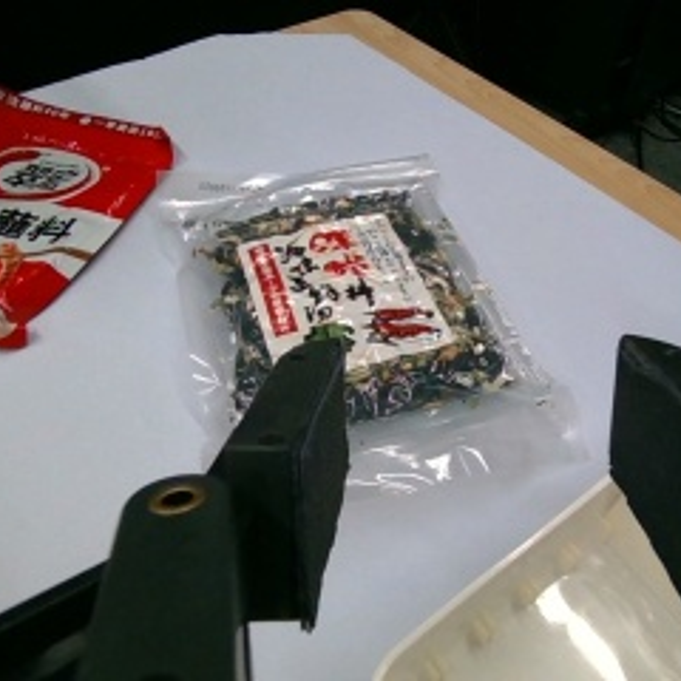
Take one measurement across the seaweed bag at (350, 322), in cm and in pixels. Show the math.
True size ≈ 17.4 cm
Endpoints: (195, 349), (494, 298)
Size in pixels = √((494 - 195)² + (349 - 298)²) = 303 px
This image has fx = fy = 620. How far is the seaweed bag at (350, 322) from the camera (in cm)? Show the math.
Depth = focal length × true size / size in pixels = 620 × 17.4 / 303 = 35.6 cm
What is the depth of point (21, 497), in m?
0.289
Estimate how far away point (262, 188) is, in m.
0.432
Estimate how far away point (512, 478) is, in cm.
30.9
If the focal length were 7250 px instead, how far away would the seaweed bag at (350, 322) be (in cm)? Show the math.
Depth = focal length × true size / size in pixels = 7250 × 17.4 / 303 = 416.3 cm
